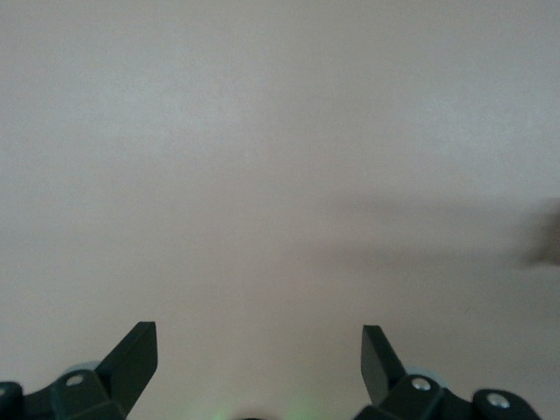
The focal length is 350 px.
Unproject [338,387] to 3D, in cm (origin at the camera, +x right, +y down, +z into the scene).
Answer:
(10.9, 33.1, 64.1)

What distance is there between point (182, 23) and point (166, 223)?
32.2cm

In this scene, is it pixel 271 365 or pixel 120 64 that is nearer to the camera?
pixel 120 64

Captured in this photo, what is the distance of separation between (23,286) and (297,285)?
500 millimetres

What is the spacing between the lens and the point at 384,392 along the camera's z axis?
0.382ft

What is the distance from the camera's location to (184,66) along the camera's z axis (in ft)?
1.830

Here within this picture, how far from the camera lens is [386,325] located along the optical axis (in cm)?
61.8

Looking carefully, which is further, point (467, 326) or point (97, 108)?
point (467, 326)

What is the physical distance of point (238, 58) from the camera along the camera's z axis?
55.3 centimetres

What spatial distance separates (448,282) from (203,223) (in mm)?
438

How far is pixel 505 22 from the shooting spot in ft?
1.741

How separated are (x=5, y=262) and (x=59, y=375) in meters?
0.237

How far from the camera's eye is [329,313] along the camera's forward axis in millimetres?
618

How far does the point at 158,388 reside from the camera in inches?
25.80

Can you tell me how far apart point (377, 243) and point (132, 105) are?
46.7 centimetres

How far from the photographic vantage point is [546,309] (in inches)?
23.70

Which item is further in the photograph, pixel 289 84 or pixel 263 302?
pixel 263 302

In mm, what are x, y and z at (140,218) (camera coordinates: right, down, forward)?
(-241, 16, 602)

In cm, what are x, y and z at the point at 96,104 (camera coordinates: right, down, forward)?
(-30.1, -17.3, 57.2)

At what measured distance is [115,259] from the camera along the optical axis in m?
0.615

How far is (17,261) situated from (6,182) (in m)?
0.142
